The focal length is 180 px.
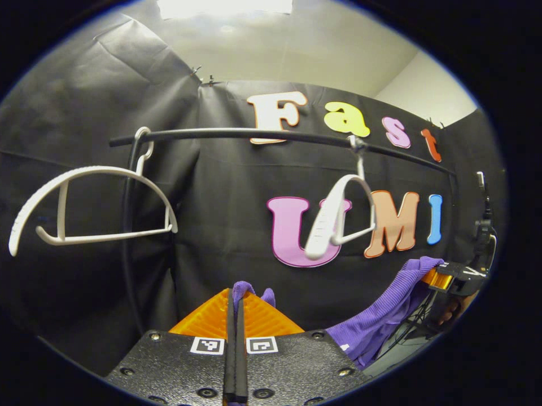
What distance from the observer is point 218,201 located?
0.582m

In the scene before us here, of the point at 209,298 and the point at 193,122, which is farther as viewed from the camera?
the point at 193,122

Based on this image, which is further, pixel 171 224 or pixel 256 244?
pixel 256 244

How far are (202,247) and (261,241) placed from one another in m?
0.195

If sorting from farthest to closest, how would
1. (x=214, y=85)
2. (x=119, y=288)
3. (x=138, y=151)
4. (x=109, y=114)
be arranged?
(x=214, y=85) > (x=119, y=288) > (x=109, y=114) > (x=138, y=151)

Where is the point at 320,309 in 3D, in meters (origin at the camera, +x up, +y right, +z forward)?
(-0.439, 0.208, 0.546)

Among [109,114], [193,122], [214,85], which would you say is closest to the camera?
[109,114]

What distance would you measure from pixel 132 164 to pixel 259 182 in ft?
1.527

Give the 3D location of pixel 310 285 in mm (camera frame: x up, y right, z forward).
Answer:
(-326, 152, 569)

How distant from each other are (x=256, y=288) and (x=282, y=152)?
551 millimetres

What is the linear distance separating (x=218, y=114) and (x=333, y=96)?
1.878 ft

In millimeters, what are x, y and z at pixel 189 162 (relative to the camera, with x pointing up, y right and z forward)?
(156, -262, 536)

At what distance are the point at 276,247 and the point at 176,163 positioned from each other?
0.448m

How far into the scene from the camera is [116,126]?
0.251m

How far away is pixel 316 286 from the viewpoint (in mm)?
570

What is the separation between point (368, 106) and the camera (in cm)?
71.3

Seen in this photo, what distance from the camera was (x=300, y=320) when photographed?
1.738 feet

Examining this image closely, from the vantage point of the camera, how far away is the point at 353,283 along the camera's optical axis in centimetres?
57.5

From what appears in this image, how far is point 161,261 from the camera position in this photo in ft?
1.476

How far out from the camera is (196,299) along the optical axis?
0.489 m

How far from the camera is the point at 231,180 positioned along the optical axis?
620mm

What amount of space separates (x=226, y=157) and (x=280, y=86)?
1.711ft

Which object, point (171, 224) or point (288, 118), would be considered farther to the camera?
point (288, 118)
